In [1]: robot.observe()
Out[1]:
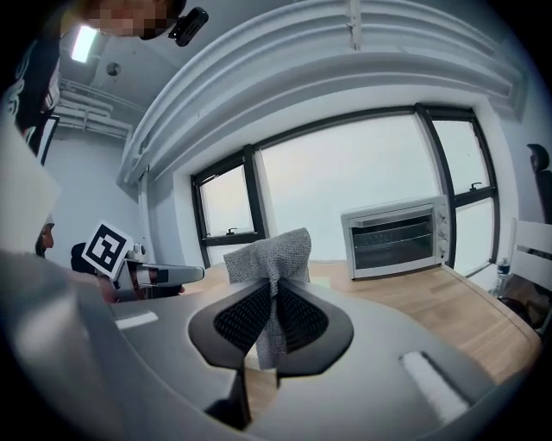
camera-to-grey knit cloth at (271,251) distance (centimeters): 11.0
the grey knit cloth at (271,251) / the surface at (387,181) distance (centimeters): 118.5
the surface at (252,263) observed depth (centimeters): 11.0
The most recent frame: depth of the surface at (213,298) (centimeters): 6.5
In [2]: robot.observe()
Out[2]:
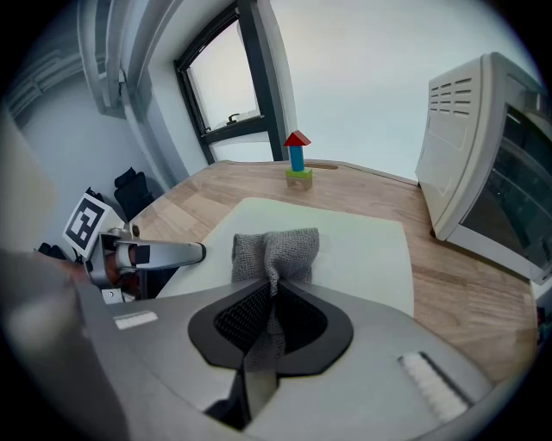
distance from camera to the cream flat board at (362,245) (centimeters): 11.7
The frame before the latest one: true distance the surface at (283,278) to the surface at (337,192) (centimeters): 103.8
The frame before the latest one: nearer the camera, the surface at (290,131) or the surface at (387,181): surface at (387,181)
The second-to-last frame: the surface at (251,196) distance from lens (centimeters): 117.1
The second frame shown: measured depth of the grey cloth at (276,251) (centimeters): 10.6
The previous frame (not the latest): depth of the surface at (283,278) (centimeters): 10.3
